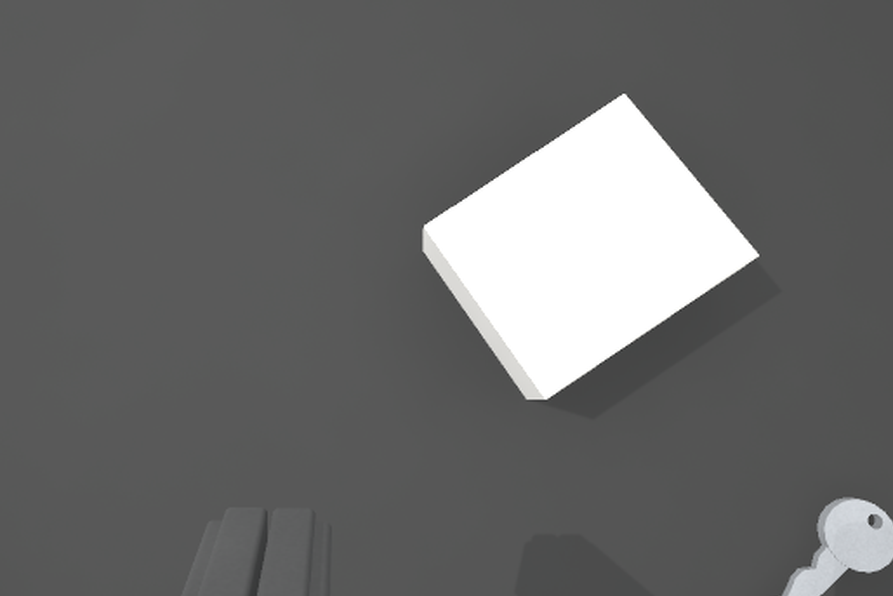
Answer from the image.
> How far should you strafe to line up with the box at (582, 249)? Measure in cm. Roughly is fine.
right 8
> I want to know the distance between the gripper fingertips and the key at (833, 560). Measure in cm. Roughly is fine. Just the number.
17
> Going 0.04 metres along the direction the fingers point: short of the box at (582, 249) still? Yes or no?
Yes
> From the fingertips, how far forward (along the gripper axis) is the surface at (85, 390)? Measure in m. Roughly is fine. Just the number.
0.12
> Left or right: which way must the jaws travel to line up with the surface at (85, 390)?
left
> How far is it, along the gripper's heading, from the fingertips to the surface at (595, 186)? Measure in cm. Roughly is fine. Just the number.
9
